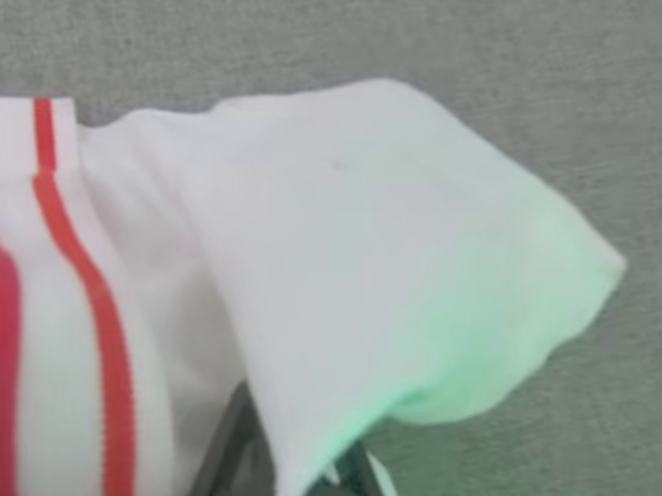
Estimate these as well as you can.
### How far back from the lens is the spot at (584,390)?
165 mm

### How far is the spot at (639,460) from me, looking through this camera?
161 mm

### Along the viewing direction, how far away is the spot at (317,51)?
180 mm

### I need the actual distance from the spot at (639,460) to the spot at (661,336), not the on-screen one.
29 mm

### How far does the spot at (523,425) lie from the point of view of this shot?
161 mm

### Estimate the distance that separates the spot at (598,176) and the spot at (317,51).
75 mm

